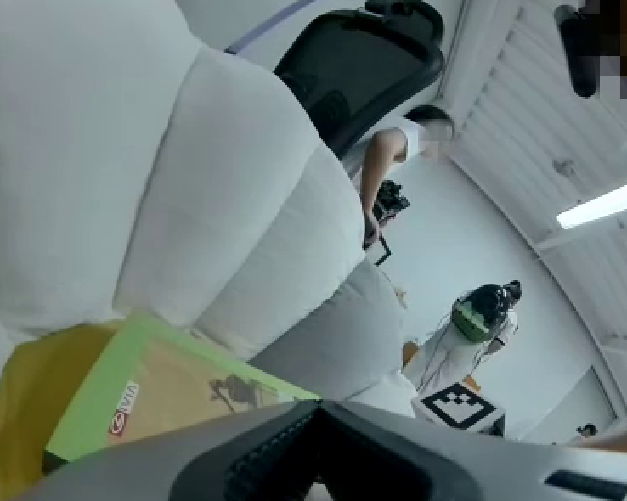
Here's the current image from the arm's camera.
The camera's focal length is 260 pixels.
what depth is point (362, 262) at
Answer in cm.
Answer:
50.9 centimetres.
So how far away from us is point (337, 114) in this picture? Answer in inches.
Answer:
25.5 inches.
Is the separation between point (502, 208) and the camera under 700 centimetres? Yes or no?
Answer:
Yes.
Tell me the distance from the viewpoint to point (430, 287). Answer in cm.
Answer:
307.8 centimetres.
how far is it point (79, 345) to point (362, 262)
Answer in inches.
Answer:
18.1 inches.
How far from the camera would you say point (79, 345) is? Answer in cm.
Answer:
16.5 centimetres.
